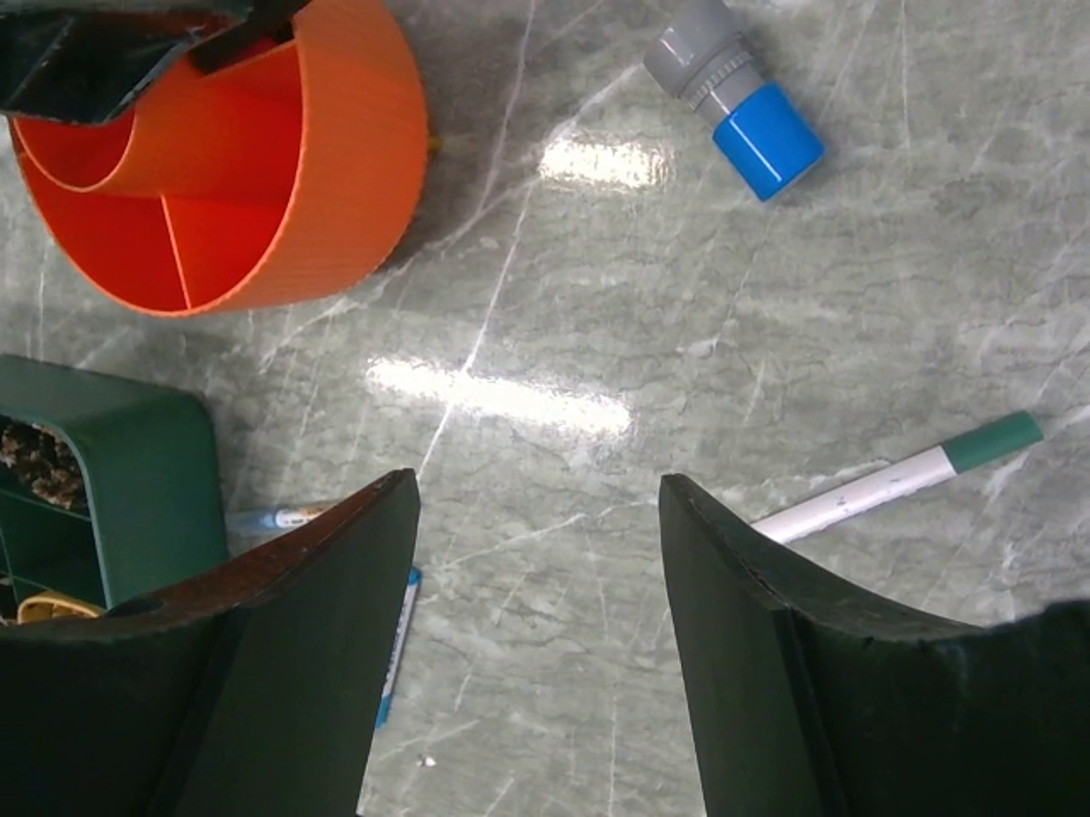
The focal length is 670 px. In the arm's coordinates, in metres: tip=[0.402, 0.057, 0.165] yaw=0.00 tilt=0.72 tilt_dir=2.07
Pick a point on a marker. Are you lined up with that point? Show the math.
Marker: pixel (1015, 433)
Going straight down, the gripper lands at: (685, 364)
Error right in the picture ≈ 0.121 m
Error up in the picture ≈ -0.015 m
Picture right, in the arm's axes = (cos(yaw), sin(yaw)) = (cos(0.00), sin(0.00)) = (1.000, 0.000)
Picture up, in the arm's axes = (-sin(yaw), cos(yaw)) = (0.000, 1.000)
Move = error right × picture right + error up × picture up = 0.121 × (1.000, 0.000) + (-0.015) × (0.000, 1.000) = (0.121, -0.015) m
New position = tip + move = (0.402, 0.057) + (0.121, -0.015) = (0.523, 0.042) m
Distance to move = √(0.121² + (-0.015)²) = 0.122 m
Lined up (within 0.02 m)? 0.122 ≥ 0.02, so no
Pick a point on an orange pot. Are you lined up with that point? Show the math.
Orange pot: pixel (259, 182)
Going straight down, the gripper lands at: (685, 364)
Error right in the picture ≈ -0.152 m
Error up in the picture ≈ 0.073 m
Picture right, in the arm's axes = (cos(yaw), sin(yaw)) = (cos(0.00), sin(0.00)) = (1.000, 0.000)
Picture up, in the arm's axes = (-sin(yaw), cos(yaw)) = (0.000, 1.000)
Move = error right × picture right + error up × picture up = -0.152 × (1.000, 0.000) + 0.073 × (0.000, 1.000) = (-0.152, 0.073) m
New position = tip + move = (0.402, 0.057) + (-0.152, 0.073) = (0.250, 0.130) m
Distance to move = √((-0.152)² + 0.073²) = 0.169 m
Lined up (within 0.02 m)? 0.169 ≥ 0.02, so no
